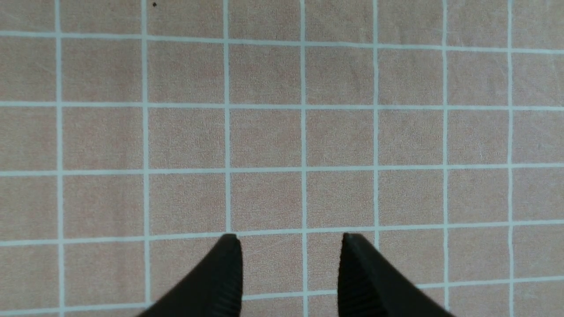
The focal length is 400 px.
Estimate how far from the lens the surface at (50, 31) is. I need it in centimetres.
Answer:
22.6cm
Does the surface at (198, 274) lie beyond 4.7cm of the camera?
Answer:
yep
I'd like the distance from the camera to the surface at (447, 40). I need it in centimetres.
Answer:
26.5cm
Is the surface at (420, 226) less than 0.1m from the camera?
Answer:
nope
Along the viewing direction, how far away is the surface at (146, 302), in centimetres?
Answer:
23.5cm
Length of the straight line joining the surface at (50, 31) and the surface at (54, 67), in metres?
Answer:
0.020m
